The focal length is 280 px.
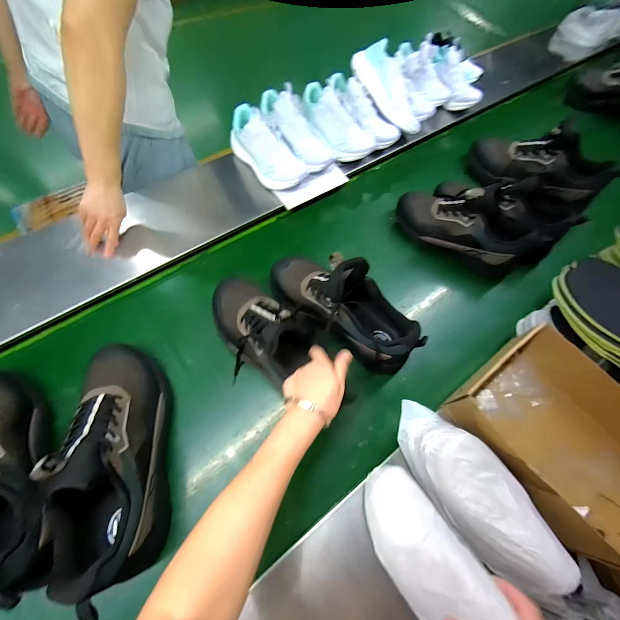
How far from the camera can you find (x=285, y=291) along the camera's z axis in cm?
54.8

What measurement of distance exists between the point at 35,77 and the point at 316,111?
60.7 cm

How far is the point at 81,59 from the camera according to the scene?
0.44 meters

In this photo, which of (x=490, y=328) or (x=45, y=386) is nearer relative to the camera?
(x=45, y=386)

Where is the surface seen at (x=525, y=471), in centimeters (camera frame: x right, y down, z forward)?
(30.1, 22.6, 39.7)

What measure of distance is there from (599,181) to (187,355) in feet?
3.31

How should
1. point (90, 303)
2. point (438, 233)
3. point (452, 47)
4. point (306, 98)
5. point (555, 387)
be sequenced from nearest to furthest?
point (555, 387)
point (90, 303)
point (438, 233)
point (306, 98)
point (452, 47)

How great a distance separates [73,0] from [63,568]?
772 mm

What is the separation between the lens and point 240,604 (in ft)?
0.83

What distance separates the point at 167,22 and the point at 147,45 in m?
0.07

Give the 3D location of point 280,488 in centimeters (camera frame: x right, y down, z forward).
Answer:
(-3.2, 19.5, 31.1)

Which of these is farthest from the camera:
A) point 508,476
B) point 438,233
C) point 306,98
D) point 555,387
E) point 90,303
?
point 306,98

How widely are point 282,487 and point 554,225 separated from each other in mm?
740

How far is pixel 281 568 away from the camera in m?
0.50

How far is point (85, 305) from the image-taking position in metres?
0.56

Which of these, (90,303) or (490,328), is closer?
(90,303)

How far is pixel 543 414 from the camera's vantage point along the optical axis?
1.682ft

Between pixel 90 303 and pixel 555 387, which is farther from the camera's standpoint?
pixel 90 303

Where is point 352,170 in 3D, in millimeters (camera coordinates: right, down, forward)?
(111, -369, 750)

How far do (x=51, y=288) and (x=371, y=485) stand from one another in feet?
2.32

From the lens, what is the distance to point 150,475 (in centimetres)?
41.4

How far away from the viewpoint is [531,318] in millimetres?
542

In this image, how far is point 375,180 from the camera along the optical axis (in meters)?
0.82
